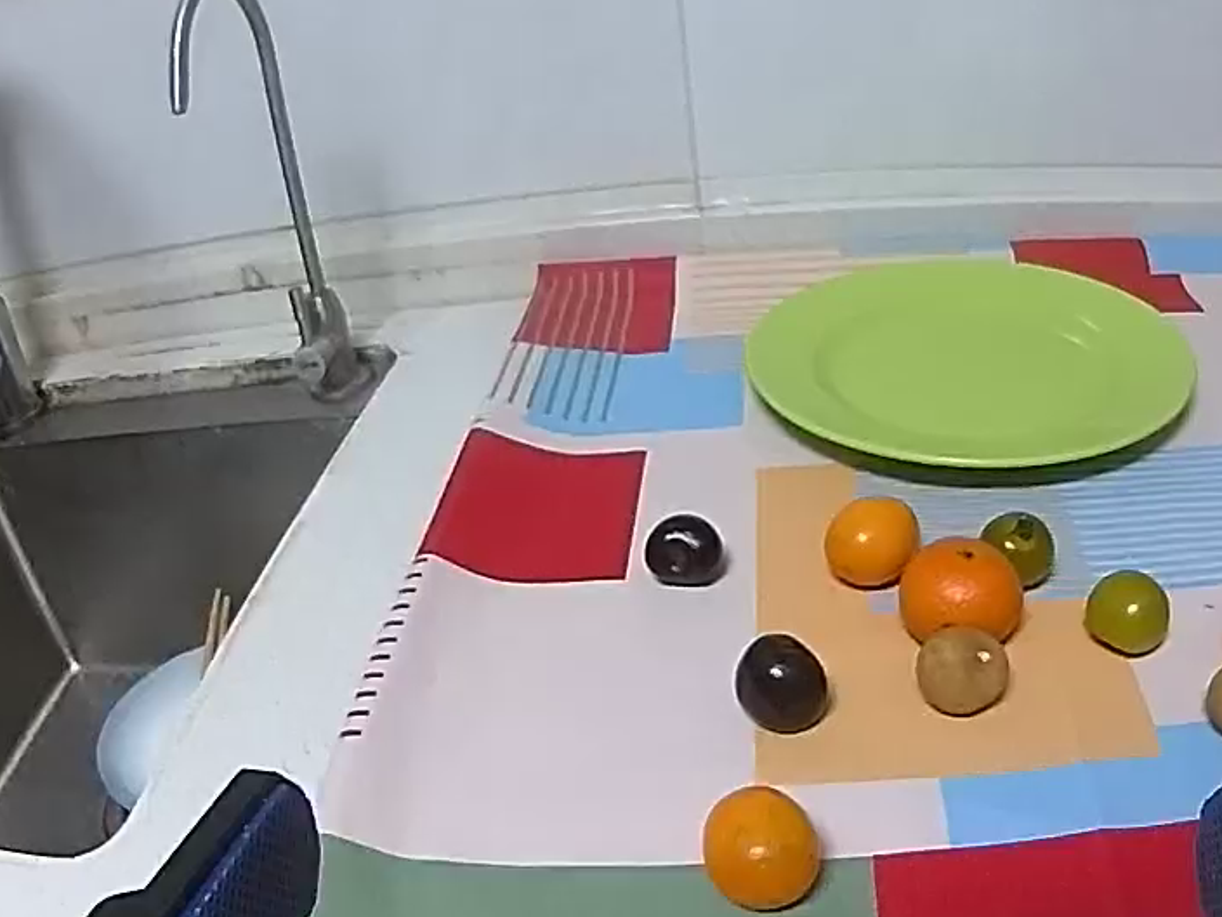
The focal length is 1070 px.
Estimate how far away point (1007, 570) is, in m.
0.35
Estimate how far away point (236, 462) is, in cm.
58.4
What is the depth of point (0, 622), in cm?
60.0
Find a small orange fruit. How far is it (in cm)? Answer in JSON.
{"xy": [957, 580], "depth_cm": 34.0}
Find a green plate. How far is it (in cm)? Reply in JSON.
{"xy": [976, 360], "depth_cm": 52.5}
